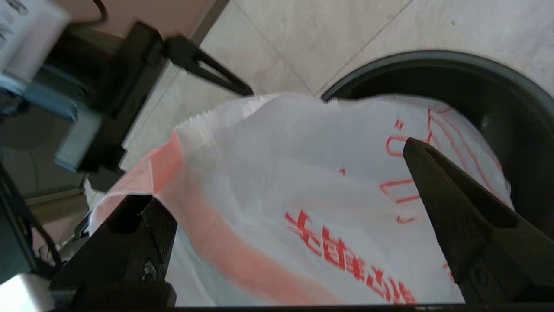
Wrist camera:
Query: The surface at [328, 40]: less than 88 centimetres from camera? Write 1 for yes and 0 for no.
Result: 1
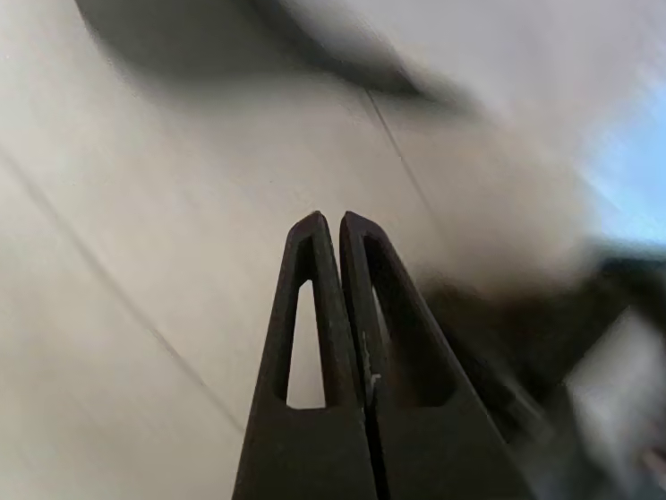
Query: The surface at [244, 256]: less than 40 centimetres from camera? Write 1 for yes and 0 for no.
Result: 0
